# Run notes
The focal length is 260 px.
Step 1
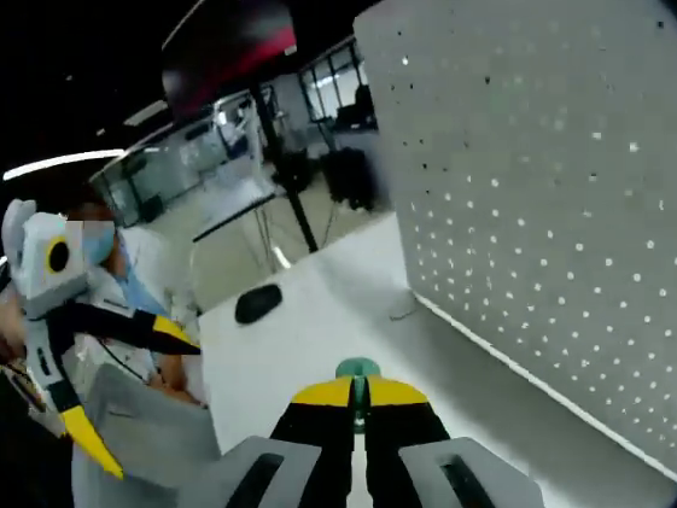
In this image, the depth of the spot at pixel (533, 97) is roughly 3.9 inches.
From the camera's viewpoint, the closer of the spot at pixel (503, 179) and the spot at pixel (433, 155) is the spot at pixel (503, 179).
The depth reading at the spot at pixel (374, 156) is 93.2 inches.
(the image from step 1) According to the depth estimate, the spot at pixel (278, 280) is 20.2 inches from the camera.
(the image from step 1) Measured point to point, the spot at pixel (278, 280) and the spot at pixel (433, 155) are 15.7 inches apart.
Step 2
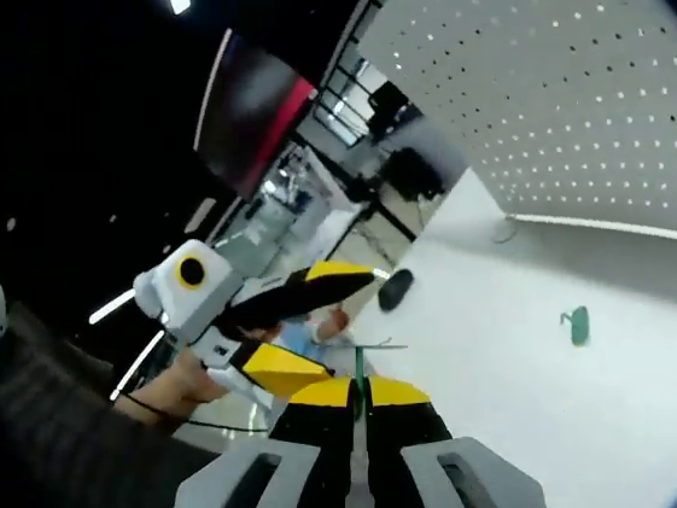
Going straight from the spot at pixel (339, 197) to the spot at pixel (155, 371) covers 242.5 inches.
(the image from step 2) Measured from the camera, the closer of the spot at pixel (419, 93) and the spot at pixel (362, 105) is the spot at pixel (419, 93).
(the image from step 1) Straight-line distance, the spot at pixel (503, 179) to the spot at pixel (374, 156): 94.6 inches.
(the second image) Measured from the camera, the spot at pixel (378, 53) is 10.2 inches away.
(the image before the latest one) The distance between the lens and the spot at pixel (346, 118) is 98.2 inches.
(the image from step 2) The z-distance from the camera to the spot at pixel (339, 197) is 33.3 inches.
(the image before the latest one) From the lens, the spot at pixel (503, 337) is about 8.9 inches away.
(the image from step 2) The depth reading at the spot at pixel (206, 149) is 33.2 inches.
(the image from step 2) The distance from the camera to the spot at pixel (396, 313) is 19.2 inches.
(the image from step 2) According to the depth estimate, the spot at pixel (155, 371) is 168.7 inches from the camera.
